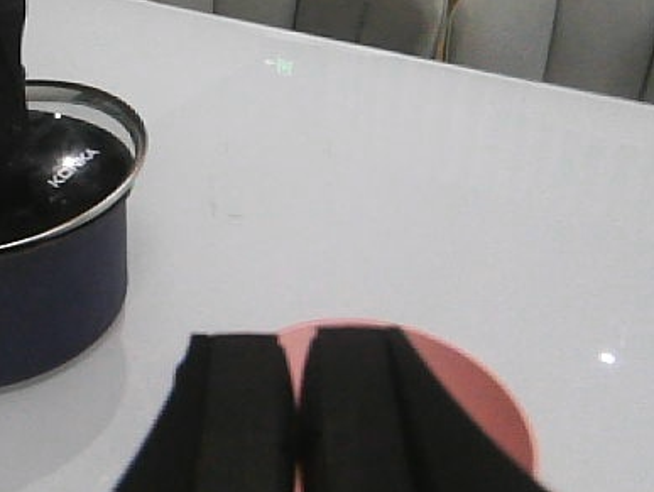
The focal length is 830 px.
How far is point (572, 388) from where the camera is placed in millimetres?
478

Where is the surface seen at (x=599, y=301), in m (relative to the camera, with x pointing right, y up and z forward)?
(0.172, -0.034, 0.548)

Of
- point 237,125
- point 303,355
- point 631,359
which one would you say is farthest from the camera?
point 237,125

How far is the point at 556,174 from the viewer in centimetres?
69.1

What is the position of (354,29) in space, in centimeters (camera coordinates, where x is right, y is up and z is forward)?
(4.0, 31.5, 119.3)

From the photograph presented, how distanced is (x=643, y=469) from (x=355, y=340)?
36.9 cm

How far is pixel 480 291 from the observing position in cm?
54.5

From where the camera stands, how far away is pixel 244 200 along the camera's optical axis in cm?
61.3

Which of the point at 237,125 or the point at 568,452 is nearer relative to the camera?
the point at 568,452

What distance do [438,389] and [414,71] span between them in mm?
797

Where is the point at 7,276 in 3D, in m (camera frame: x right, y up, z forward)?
(-0.148, -0.014, 0.381)

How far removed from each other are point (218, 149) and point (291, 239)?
0.143 m

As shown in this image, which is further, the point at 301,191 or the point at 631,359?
the point at 301,191

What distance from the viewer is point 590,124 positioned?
78.3 cm

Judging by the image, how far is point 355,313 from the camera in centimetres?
51.2

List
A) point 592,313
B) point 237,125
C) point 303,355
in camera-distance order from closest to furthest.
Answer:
point 303,355 < point 592,313 < point 237,125

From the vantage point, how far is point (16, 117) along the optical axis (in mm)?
392

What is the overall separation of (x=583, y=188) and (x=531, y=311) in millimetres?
183

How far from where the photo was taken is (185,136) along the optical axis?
69.4 centimetres

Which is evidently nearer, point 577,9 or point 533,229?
point 533,229

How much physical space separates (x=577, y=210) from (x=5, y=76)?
437 millimetres

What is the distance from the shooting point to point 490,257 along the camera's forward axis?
57.8 centimetres

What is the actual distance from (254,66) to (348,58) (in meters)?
0.109
